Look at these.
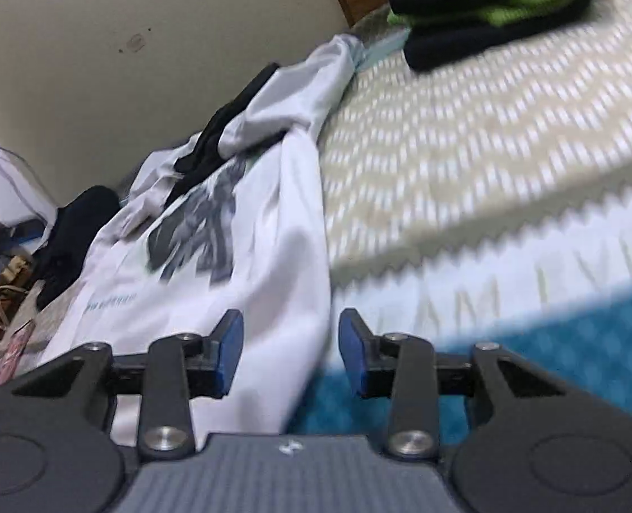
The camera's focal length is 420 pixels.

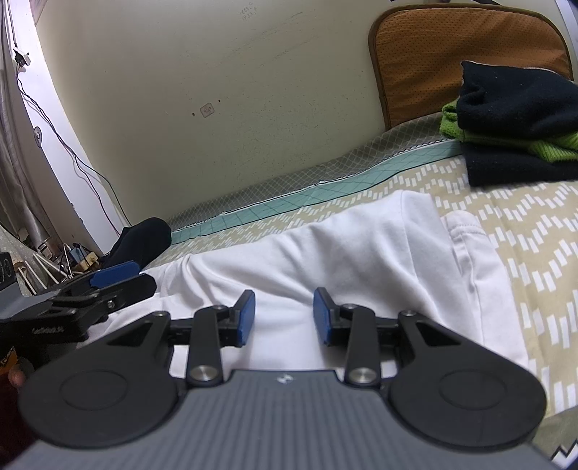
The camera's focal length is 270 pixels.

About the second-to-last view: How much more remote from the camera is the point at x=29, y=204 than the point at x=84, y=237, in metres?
0.272 m.
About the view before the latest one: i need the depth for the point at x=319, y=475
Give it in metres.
0.054 m.
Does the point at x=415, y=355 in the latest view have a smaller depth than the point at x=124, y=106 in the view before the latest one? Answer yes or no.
Yes.
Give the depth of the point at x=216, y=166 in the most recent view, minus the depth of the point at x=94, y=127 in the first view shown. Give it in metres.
-0.130 m.
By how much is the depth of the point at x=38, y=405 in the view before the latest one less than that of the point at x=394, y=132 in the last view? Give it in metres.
0.339 m.
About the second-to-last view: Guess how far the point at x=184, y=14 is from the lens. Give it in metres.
0.509 m.
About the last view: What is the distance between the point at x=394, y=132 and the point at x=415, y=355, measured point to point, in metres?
0.420 m.
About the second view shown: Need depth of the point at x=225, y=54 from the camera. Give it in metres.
0.406 m.
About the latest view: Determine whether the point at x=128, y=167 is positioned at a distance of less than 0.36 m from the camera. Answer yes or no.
No.
